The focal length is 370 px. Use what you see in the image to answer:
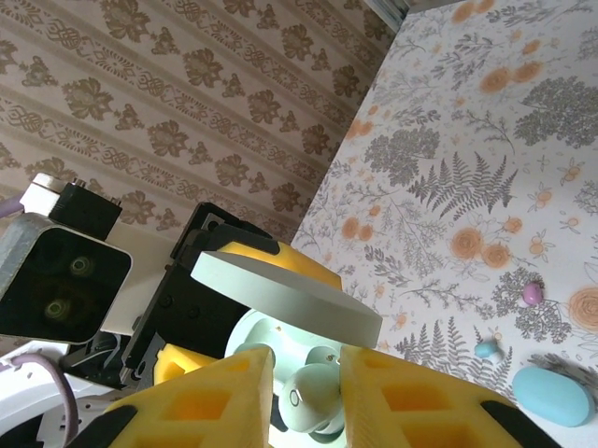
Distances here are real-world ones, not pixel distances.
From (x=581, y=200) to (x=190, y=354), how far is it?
0.408 meters

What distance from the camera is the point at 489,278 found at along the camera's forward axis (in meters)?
0.415

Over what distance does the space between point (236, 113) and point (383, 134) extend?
282 millimetres

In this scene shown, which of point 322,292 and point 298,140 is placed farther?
point 298,140

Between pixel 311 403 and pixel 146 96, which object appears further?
pixel 146 96

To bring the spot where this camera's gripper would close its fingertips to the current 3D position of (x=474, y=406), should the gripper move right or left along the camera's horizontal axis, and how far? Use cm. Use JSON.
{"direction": "right", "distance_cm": 2.8}

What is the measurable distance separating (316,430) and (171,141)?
0.649m

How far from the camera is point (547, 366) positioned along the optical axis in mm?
343

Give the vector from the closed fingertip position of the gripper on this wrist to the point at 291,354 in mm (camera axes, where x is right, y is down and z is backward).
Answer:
(-5, 6, -22)

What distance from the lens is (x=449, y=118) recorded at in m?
0.546

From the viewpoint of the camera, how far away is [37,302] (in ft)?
0.426

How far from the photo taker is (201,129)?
2.237ft

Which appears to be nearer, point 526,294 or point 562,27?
point 526,294

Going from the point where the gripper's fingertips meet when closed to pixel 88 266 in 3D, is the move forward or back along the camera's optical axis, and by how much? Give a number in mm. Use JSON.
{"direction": "forward", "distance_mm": 48}

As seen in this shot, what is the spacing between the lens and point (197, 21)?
625 mm

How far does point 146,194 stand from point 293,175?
0.304 meters

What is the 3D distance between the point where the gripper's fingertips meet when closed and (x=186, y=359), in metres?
0.069

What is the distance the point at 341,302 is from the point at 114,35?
662mm

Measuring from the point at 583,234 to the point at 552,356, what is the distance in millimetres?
123

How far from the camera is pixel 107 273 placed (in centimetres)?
14.8

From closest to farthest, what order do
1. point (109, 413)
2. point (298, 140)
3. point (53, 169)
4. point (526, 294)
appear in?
point (109, 413) < point (526, 294) < point (53, 169) < point (298, 140)

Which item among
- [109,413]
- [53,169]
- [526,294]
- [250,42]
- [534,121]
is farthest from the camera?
[250,42]

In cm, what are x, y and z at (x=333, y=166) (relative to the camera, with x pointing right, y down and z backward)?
(6.3, -11.6, -74.0)

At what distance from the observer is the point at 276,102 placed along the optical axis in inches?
28.88

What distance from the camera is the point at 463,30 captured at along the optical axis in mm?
588

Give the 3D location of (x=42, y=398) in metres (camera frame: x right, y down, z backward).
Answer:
(-0.217, 0.146, -0.302)

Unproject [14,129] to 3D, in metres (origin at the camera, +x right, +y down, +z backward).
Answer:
(-0.440, -0.145, -0.553)
